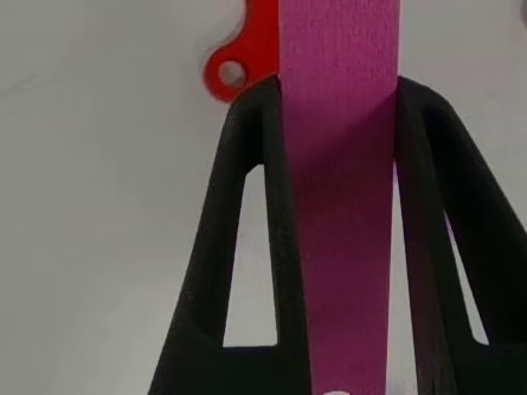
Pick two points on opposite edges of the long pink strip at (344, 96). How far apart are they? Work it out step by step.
Real span: about 1.8 cm
Opposite edges: (281, 98), (395, 95)
Apparent span = sqrt((395 - 281)^2 + (98 - 95)^2) = 114 px
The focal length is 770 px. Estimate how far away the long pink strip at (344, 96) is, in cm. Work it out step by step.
Depth = focal length * real span / apparent span = 770 * 1.8 / 114 = 12.2 cm
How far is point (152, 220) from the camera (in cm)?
23.8
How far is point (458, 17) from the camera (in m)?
0.27
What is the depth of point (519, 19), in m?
0.28
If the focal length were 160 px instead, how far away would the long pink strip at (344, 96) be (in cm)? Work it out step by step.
Depth = focal length * real span / apparent span = 160 * 1.8 / 114 = 2.5 cm
